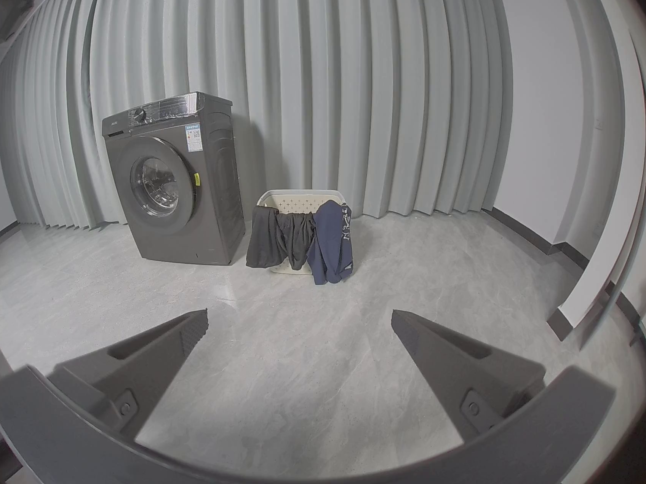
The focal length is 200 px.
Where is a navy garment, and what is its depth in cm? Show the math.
Pixel: (331, 239)
Edges: (313, 242), (351, 241)
Span in pixels = √((351 - 313)² + (242 - 241)²) = 38 px
True span ≈ 15.9 cm
Depth = focal length · true span / span in pixels = 200 · 15.9 / 38 = 83.7 cm
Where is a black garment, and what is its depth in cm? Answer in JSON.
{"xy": [275, 237], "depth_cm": 79.7}
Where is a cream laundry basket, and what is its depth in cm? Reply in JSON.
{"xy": [302, 201], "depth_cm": 102.7}
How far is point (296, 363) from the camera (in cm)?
54.1
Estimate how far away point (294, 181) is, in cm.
133.7
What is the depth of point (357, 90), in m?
1.080
